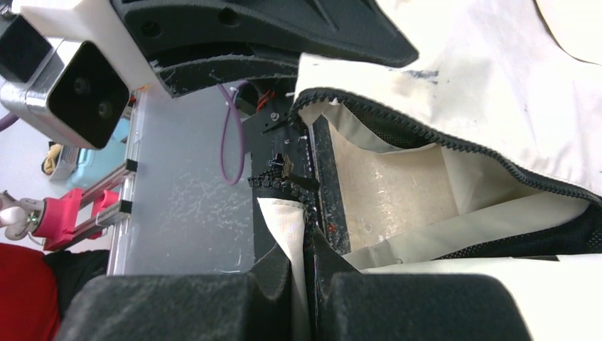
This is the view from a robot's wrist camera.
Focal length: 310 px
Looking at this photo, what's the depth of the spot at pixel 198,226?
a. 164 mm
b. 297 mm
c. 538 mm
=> c
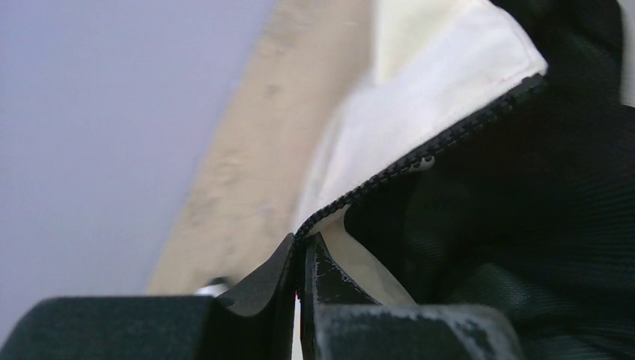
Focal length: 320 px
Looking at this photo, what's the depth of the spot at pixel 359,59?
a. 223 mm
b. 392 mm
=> b
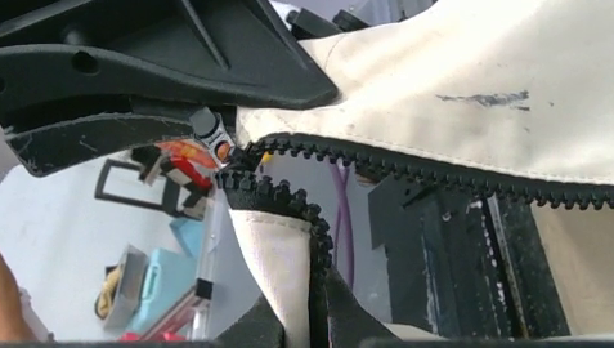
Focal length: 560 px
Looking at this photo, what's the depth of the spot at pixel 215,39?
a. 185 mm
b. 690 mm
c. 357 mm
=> a
